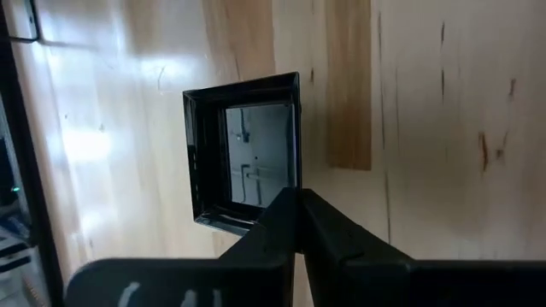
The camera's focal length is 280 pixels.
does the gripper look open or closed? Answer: The gripper looks closed, with its fingertips together.
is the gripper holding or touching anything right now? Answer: The gripper's tips are at the edge of a square black dish, but it's not clear if they're touching it.
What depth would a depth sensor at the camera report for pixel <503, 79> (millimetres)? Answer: 89 mm
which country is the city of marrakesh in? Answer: morocco
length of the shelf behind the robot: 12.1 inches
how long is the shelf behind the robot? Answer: The shelf behind the robot is 12.1 inches long.
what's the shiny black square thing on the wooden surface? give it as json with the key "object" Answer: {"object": "square black dish"}
